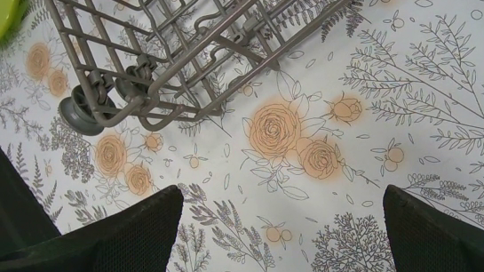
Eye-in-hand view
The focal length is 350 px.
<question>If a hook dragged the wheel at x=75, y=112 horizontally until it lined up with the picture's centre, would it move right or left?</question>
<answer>Right</answer>
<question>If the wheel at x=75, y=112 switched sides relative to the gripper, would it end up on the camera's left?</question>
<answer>No</answer>
